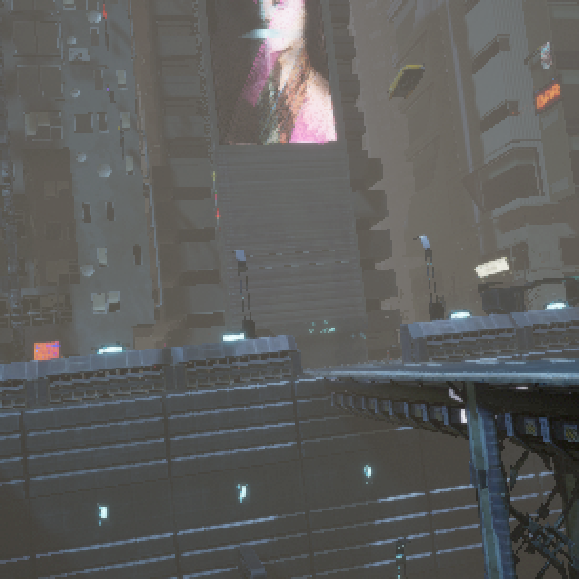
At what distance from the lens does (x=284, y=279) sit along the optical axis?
40.4m

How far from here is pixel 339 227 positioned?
4186 centimetres

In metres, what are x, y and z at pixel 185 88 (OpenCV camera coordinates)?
(-7.50, -14.27, 43.69)

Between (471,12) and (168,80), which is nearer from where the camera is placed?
(168,80)

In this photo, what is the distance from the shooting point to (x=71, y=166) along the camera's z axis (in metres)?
39.6

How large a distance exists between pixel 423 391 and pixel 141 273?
25590 mm

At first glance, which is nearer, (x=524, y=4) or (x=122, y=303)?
(x=122, y=303)

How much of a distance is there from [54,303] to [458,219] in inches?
1705

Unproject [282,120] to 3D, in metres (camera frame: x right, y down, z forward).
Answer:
(-0.84, -17.11, 62.86)

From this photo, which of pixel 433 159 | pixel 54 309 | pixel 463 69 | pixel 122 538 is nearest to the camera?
pixel 122 538

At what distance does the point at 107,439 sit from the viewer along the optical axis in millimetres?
26044

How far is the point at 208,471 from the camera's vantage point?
2688 centimetres

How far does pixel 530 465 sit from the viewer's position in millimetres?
30873

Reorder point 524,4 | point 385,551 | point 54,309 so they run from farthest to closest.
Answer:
1. point 524,4
2. point 54,309
3. point 385,551

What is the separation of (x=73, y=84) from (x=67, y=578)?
30400 mm

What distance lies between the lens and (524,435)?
575 inches

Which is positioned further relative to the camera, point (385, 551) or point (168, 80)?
point (168, 80)

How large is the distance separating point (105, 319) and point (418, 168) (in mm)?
48212

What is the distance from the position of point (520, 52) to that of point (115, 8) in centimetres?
3657

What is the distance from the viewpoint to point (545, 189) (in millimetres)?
56134

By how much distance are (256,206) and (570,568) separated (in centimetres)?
2887

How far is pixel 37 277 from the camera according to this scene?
41.3m

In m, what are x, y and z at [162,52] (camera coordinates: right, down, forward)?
(-9.11, -16.81, 43.62)
